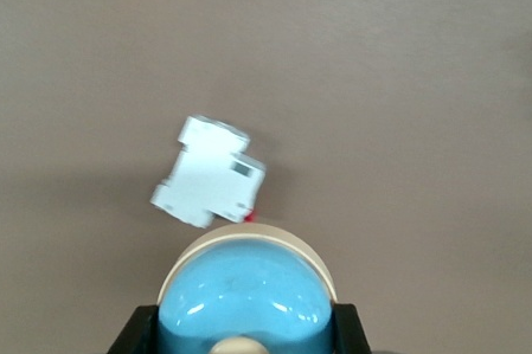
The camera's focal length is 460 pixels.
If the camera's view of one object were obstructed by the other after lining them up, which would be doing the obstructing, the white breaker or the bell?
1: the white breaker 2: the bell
2
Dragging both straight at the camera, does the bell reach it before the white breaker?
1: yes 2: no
1
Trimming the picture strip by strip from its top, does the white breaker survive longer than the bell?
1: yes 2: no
2
